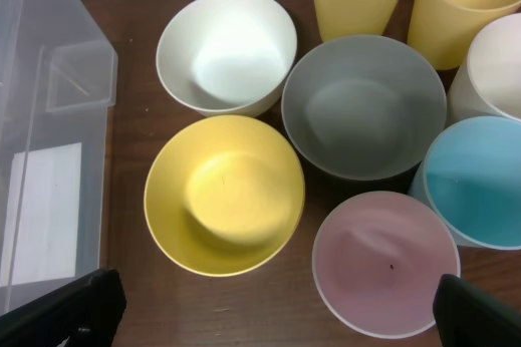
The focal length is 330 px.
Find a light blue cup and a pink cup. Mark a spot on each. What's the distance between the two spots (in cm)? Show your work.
Light blue cup: pixel (494, 184), depth ≈ 23.1 cm
Pink cup: pixel (384, 251), depth ≈ 24.9 cm
Gap in the image plane ≈ 8.9 cm
Depth gap = 24.9 − 23.1 = 1.8 cm
Total distance = √(gap in the image plane² + depth gap²) = √(8.9² + 1.8²) = 9.1 cm
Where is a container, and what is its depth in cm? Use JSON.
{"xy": [37, 55], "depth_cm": 26.5}
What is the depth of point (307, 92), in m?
0.279
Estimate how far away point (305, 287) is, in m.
0.252
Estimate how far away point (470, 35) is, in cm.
22.9
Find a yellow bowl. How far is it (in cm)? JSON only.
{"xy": [224, 196], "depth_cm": 27.8}
